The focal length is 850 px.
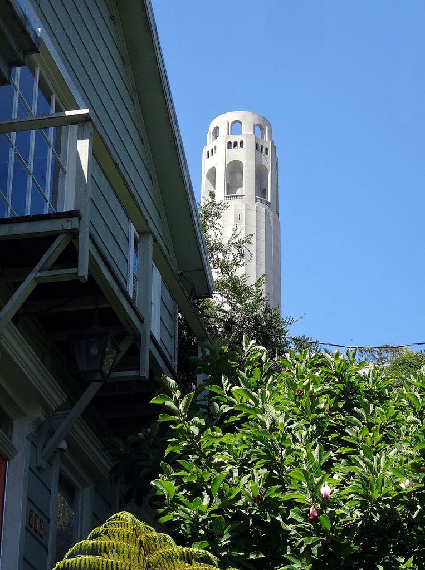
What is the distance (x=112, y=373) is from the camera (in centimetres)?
836

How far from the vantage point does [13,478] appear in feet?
23.4

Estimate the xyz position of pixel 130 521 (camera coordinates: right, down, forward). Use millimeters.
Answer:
(-565, 1620, 5812)

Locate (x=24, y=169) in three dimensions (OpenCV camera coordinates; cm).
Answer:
(-180, -111, 812)

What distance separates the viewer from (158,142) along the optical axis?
13.0m

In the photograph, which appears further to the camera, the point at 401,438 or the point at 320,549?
the point at 401,438

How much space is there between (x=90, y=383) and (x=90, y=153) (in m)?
2.06

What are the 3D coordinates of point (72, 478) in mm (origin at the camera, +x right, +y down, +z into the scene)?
(-1427, 1976, 8664)

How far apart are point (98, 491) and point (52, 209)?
3.13m

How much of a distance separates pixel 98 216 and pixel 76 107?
1277mm

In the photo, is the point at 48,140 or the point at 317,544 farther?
the point at 48,140

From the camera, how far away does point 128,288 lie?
35.7 ft

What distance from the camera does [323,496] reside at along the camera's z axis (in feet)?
21.1

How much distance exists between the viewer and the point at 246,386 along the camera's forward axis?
865 centimetres

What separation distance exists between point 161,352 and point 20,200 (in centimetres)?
239

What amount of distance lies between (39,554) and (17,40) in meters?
4.29

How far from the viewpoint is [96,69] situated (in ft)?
35.4

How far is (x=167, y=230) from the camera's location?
13.6 m

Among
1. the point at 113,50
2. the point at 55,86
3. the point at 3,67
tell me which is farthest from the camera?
the point at 113,50

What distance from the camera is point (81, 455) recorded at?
8.70 m

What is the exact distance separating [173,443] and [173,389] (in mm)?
537

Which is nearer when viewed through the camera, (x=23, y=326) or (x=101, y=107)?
(x=23, y=326)

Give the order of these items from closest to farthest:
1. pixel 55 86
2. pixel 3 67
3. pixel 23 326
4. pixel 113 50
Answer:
pixel 3 67
pixel 23 326
pixel 55 86
pixel 113 50
